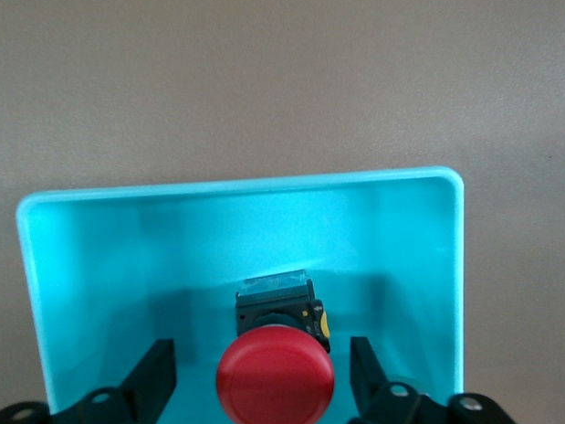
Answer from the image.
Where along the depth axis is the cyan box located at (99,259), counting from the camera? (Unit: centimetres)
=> That's 14.8 cm.
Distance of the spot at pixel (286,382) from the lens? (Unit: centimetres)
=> Maybe 11.3 cm.
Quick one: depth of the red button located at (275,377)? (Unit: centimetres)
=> Depth: 11.3 cm.
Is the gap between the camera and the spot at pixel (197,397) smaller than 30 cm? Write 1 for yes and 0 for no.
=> 1
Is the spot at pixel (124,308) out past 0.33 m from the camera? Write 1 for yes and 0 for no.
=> 0
